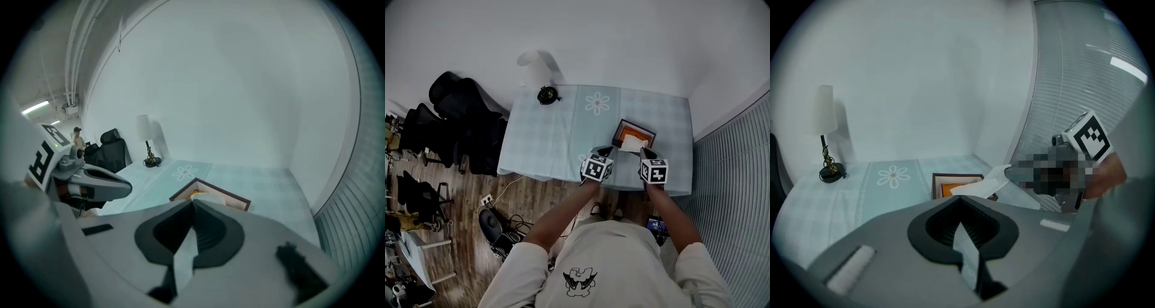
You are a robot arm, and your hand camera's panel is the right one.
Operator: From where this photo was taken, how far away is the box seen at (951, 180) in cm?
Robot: roughly 33.2cm
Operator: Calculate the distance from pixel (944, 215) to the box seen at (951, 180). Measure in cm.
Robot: roughly 26.8cm
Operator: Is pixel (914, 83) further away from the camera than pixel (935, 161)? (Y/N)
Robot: N
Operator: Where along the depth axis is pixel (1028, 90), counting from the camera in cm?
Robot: roughly 41.4cm
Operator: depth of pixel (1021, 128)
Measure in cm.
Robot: roughly 48.5cm
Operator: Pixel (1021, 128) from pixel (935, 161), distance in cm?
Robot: roughly 57.2cm
